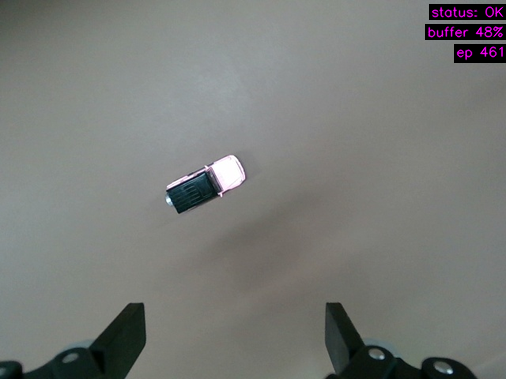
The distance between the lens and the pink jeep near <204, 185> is 0.482 m.
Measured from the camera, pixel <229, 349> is 0.581 m away.
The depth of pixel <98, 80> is 0.479 m.
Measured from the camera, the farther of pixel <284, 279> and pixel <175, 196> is pixel <284, 279>.
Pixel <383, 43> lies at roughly 0.490 m from the camera.
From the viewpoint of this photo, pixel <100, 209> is 0.518 m away.
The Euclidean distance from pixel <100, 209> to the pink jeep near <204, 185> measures 0.192 m.
